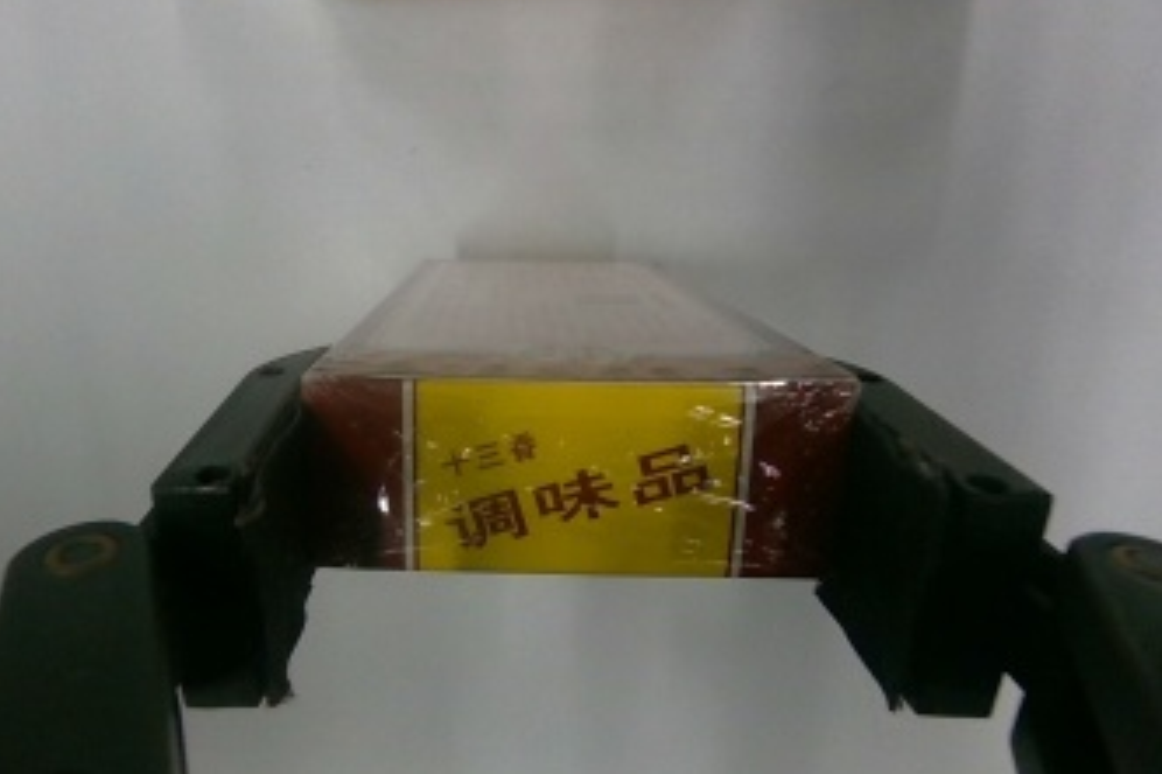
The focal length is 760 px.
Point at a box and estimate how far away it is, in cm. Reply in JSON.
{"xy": [572, 425], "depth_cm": 7.1}
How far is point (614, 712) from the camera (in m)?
0.253
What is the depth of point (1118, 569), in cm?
6.2
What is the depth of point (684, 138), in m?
0.202
